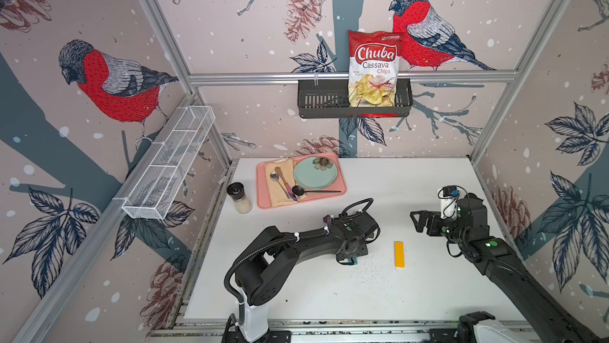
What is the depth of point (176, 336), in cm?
77.8
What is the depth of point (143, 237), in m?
0.753
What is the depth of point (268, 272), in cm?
48.2
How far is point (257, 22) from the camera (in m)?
0.826
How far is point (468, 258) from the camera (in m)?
0.595
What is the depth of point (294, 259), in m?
0.480
